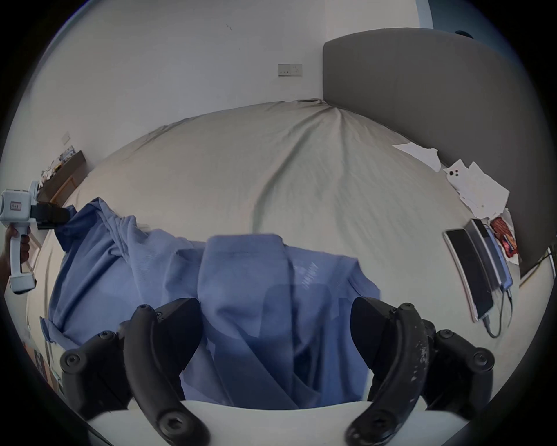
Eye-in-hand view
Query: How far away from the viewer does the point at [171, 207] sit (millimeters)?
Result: 254 mm.
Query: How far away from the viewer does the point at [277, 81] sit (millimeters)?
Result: 894 mm.
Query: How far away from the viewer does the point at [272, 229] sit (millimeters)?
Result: 210 mm.
